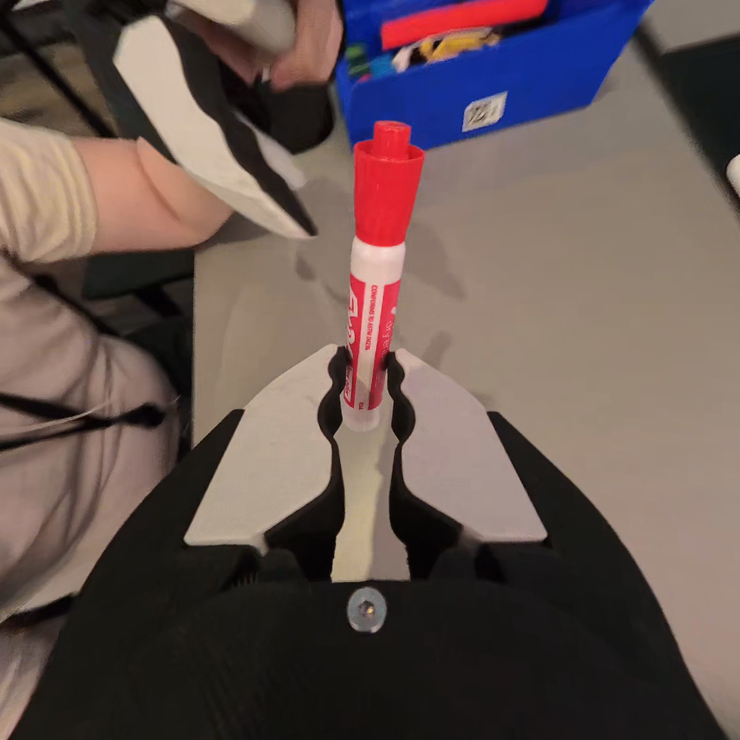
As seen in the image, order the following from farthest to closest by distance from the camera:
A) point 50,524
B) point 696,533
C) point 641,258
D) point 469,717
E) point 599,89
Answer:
1. point 599,89
2. point 641,258
3. point 50,524
4. point 696,533
5. point 469,717

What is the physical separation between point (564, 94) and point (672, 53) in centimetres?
16.3

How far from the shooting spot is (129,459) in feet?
1.288

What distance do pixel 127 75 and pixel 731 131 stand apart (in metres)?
0.549

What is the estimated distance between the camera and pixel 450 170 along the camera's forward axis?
0.404 metres

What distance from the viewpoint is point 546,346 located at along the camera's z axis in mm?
327

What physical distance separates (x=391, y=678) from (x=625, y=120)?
21.66 inches

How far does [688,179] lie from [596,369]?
23.6 centimetres

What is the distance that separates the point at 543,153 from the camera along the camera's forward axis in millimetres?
392

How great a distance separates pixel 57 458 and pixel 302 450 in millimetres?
369

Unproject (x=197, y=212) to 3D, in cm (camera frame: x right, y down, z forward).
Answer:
(-18.4, -16.8, 36.9)

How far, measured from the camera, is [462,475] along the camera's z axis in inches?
2.98

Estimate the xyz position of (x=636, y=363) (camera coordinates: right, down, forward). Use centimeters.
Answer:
(24.2, -0.6, 31.0)

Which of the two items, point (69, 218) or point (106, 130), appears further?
point (106, 130)

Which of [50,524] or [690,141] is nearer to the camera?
[50,524]

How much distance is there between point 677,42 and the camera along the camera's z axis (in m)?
0.409

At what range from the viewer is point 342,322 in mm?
367

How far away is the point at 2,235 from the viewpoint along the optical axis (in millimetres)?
293

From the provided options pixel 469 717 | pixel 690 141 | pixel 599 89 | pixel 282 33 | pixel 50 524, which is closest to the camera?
pixel 469 717

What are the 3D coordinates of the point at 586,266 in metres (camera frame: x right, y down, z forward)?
(0.218, -0.104, 0.344)

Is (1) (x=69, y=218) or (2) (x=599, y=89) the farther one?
(2) (x=599, y=89)

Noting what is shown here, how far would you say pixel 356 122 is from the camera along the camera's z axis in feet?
1.187

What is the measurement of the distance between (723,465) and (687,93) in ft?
1.346
